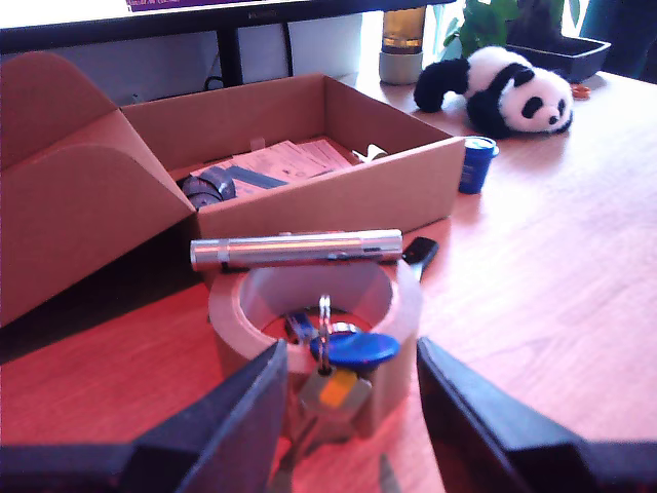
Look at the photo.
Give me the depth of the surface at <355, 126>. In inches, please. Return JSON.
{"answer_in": 17.9}
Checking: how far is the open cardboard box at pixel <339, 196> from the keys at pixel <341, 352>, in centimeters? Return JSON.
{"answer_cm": 14.0}
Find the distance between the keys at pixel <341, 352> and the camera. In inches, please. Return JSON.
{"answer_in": 7.3}
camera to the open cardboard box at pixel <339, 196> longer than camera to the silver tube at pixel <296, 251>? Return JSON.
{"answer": true}
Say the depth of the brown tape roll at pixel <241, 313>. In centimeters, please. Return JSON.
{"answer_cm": 21.6}
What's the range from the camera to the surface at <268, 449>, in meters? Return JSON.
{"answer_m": 0.109}
